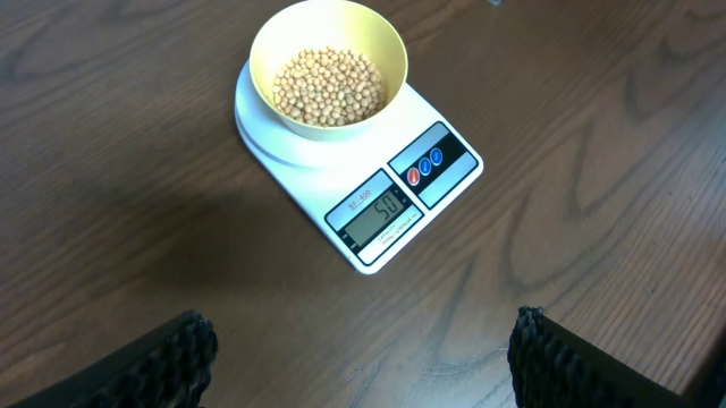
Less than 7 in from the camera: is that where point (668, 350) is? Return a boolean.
false

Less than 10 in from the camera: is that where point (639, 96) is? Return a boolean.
false

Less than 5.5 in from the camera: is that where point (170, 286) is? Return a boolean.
false

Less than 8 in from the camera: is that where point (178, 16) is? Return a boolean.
false

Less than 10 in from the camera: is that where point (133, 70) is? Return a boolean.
false

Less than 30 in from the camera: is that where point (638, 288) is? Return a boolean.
true

